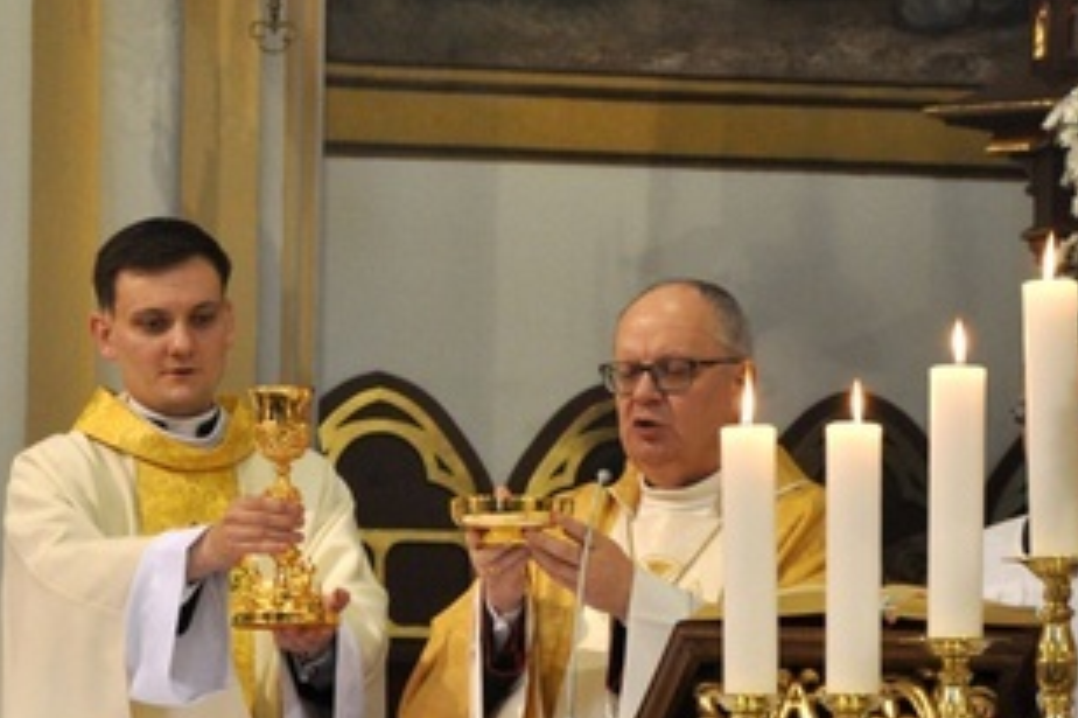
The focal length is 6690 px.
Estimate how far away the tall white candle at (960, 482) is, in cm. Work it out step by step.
Opposite edges: (957, 321), (955, 642)
Real size ≈ 37.1 cm
Apparent size = sqrt((957 - 955)^2 + (642 - 321)^2) = 321 px
Depth = focal length * real size / apparent size = 6690 * 37.1 / 321 = 773.2 cm
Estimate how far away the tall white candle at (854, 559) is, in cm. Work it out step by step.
Opposite edges: (856, 385), (856, 698)
Real size ≈ 36.3 cm
Apparent size = 698 - 385 = 313 px
Depth = focal length * real size / apparent size = 6690 * 36.3 / 313 = 775.9 cm
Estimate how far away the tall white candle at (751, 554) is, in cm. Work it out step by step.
Opposite edges: (746, 369), (745, 698)
Real size ≈ 38.3 cm
Apparent size = sqrt((746 - 745)^2 + (698 - 369)^2) = 329 px
Depth = focal length * real size / apparent size = 6690 * 38.3 / 329 = 778.8 cm
